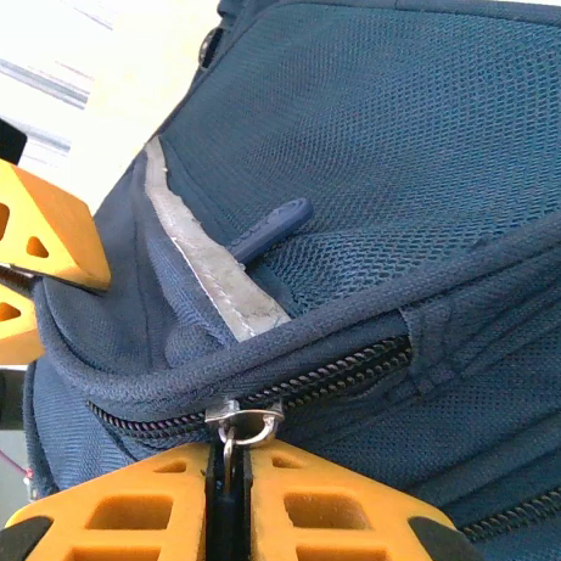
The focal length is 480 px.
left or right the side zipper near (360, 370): Right.
